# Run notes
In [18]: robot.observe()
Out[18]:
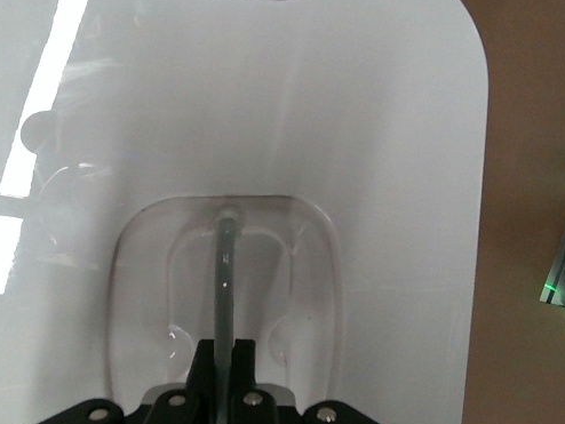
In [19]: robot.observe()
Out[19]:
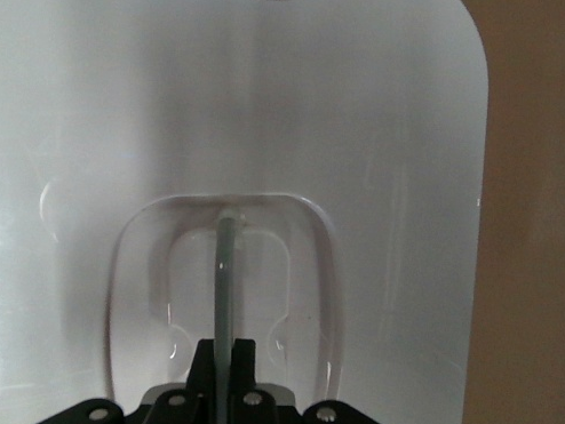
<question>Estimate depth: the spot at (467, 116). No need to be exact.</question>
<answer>Roughly 19 cm.</answer>
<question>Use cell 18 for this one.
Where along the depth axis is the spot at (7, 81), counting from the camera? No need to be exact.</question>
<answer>Roughly 14 cm.</answer>
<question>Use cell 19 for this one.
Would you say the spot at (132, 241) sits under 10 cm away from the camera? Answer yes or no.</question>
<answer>No.</answer>
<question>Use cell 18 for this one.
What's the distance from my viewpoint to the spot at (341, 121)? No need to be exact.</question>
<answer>Roughly 17 cm.</answer>
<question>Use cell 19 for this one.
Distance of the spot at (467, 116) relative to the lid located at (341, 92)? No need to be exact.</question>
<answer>Roughly 5 cm.</answer>
